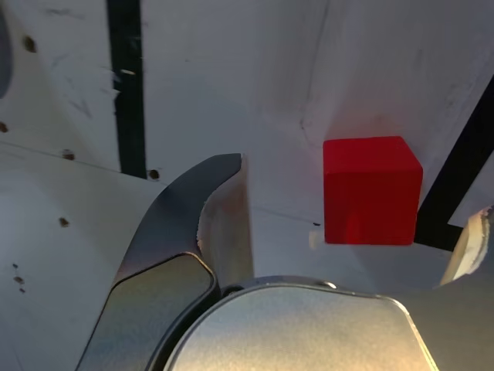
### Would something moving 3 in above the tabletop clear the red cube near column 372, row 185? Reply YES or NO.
YES

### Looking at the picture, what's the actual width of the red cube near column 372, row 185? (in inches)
1.5

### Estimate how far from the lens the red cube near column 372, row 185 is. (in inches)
4.8

